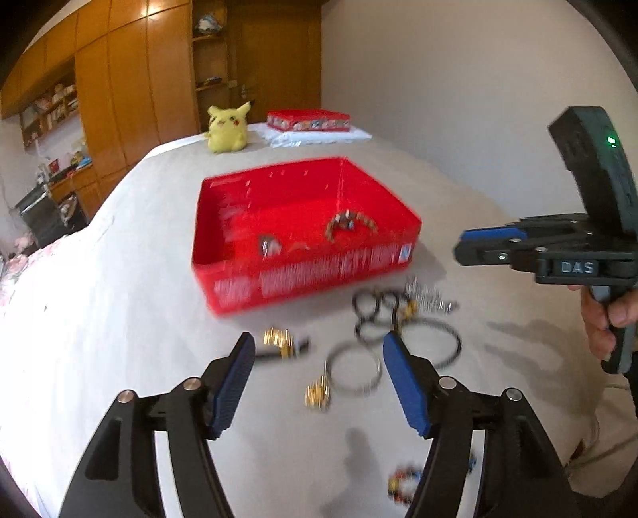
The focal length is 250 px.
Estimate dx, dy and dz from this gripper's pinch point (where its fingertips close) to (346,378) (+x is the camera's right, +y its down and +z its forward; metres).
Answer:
(0.023, 0.058, 0.066)

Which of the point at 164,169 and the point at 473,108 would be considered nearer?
the point at 164,169

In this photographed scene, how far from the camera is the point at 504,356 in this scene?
0.199 meters

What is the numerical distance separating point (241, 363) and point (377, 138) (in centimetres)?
91.2

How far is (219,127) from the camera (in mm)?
576

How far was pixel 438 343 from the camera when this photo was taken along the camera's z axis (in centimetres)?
21.8

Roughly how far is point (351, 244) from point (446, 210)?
291 mm

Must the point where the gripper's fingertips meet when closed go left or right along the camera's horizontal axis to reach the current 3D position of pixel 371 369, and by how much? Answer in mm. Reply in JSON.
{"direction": "right", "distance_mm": 46}

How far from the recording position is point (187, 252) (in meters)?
0.312

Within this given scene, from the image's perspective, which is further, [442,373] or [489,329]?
[489,329]

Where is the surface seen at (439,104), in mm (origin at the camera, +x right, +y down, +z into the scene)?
(653, -909, 983)

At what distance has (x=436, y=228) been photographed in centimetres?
36.5

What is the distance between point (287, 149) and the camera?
649 mm

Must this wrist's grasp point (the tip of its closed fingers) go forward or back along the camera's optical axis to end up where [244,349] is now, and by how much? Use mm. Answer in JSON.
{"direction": "back", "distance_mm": 29}

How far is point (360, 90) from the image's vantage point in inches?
62.90

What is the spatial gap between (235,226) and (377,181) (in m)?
0.223

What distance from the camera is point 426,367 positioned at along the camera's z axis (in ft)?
0.277

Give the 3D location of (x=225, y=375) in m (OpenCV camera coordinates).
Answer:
(-0.035, 0.039, 0.080)

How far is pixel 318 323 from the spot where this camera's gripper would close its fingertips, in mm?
109

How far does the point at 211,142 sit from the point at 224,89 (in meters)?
1.765

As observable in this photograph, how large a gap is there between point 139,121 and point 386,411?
2383 millimetres

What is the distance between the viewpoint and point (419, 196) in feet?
1.460

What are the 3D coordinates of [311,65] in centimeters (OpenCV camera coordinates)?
(-8.8, -226.9, 199.9)

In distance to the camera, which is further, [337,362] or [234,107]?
[234,107]

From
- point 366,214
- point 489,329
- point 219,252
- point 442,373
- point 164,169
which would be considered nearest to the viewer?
point 442,373

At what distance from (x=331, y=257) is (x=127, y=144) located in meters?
2.311

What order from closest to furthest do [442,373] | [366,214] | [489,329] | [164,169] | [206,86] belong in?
[442,373]
[489,329]
[366,214]
[164,169]
[206,86]
